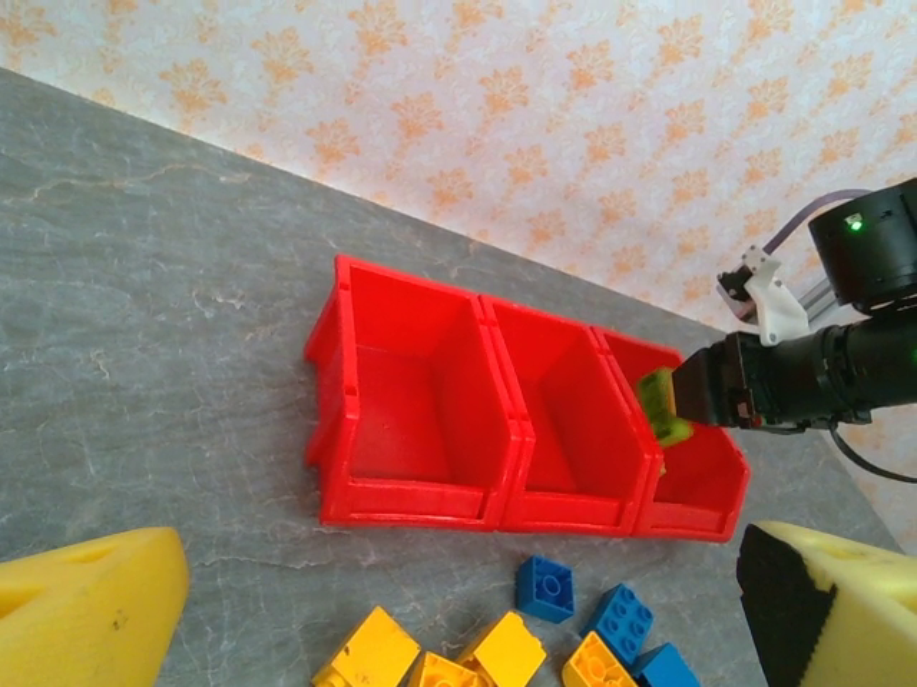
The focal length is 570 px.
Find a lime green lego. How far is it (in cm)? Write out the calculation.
Position in the image: (662, 405)
Opposite edges: (650, 374), (676, 444)
Size in pixels = √((676 − 650)² + (444 − 374)²) = 75 px
Physical size ≈ 6.5 cm
Depth = focal length × physical size ÷ size in pixels = 570 × 6.5 ÷ 75 = 49.4 cm
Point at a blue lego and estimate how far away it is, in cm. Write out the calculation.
Position in the image: (546, 586)
Opposite edges: (516, 589), (573, 589)
Size in pixels = 573 − 516 = 57 px
Physical size ≈ 3.9 cm
Depth = focal length × physical size ÷ size in pixels = 570 × 3.9 ÷ 57 = 39.0 cm
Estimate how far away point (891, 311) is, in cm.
33.7
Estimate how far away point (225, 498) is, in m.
0.33
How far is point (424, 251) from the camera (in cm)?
61.5
